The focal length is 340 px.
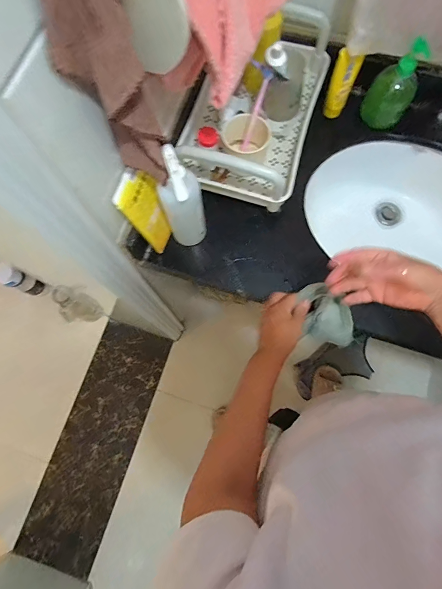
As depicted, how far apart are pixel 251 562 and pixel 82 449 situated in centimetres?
132.2

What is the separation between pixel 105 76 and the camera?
0.327 m

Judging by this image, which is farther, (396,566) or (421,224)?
(421,224)

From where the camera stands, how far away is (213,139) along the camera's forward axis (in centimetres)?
60.3

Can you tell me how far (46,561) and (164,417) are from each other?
62.4 centimetres

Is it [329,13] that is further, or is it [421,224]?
[421,224]

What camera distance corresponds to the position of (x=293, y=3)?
618 mm

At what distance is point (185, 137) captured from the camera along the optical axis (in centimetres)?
63.5

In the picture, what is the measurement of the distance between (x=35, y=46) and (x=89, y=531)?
4.932 feet

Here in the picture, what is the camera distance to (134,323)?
143.0 cm

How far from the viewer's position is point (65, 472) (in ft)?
4.288

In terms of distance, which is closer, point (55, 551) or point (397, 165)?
point (397, 165)

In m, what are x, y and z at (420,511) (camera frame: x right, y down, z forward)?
(0.123, 0.134, 0.215)

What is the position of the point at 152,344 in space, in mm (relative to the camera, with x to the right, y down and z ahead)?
(-282, 207, 1426)

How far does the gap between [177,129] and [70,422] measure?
1.209m

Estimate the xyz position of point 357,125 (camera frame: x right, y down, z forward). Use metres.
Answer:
(0.319, -0.395, 0.790)

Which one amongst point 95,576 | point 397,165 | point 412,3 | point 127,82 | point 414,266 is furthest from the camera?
point 95,576

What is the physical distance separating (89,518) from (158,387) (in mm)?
518

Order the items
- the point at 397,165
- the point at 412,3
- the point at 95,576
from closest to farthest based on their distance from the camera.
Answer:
the point at 412,3 → the point at 397,165 → the point at 95,576

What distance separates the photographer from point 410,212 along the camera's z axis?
33.63 inches

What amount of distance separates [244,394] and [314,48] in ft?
2.203

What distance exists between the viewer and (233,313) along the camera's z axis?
58.21 inches

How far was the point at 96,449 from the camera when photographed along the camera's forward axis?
133.0 cm
